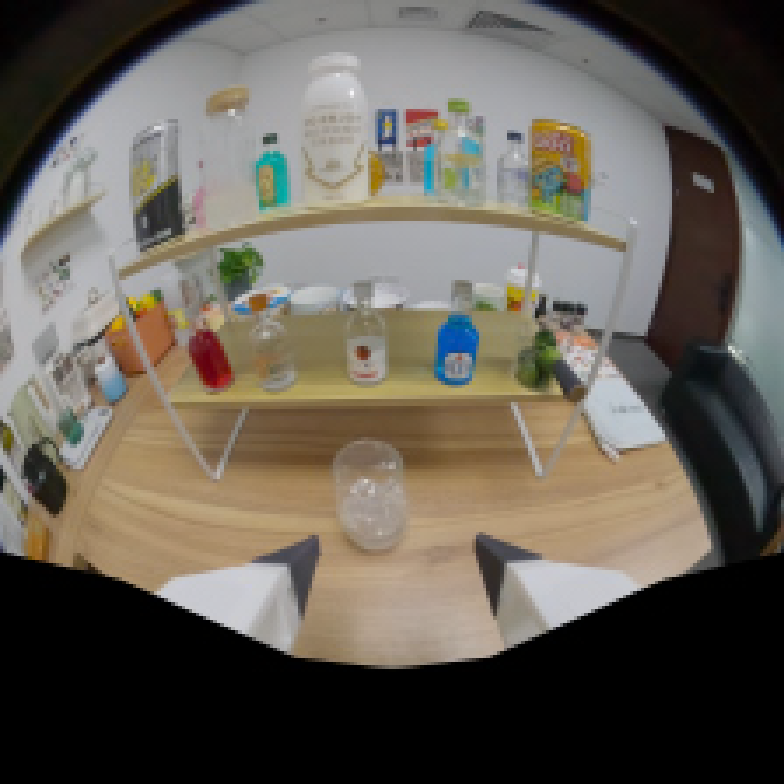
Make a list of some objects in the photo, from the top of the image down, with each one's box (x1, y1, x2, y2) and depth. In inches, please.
1. clear glass bottle: [441, 98, 483, 206]; 6.3 in
2. clear glass bottle: [497, 130, 528, 206]; 9.4 in
3. clear glass bottle: [256, 133, 290, 210]; 9.5 in
4. two-tier wooden shelf rack: [108, 196, 637, 480]; 11.9 in
5. clear glass bottle: [346, 280, 388, 385]; 10.3 in
6. blue glass bottle: [434, 280, 480, 385]; 10.4 in
7. clear glass bottle: [248, 294, 298, 392]; 10.6 in
8. clear glass bottle: [511, 312, 539, 388]; 11.1 in
9. red liquid bottle: [189, 322, 234, 392]; 10.5 in
10. clear glass cup: [332, 441, 406, 550]; 12.1 in

